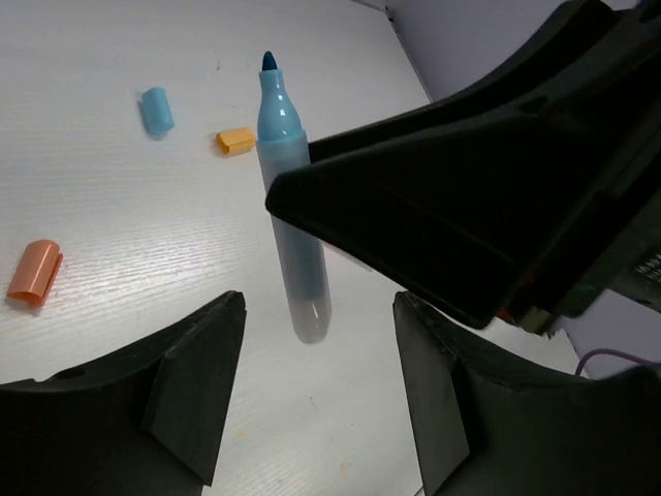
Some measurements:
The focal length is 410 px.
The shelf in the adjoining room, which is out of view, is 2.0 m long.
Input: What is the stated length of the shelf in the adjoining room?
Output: The stated length of the shelf is 2.0 m.
Input: nearer the camera? the point at 387,79 or the point at 133,101
Reply in plain English.
Output: Should be the point at 133,101.
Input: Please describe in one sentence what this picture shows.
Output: A black robotic device holds an uncapped blue marker above a pale surface on which small colored pieces are scattered.
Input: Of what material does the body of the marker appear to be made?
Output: The body of the marker appears to be made of plastic.
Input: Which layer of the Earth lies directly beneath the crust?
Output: The mantle
Input: Please report how much more distance separates the camera from the point at 629,357 than from the loose blue cap at 156,109. No need to be exact. Reply in plain English.
Output: Roughly 11 inches.
Input: What distance is the point at 262,413 from the camera at? No need to be exact. Reply in plain English.
Output: That's 13 inches.
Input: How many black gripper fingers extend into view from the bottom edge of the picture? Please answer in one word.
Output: Two
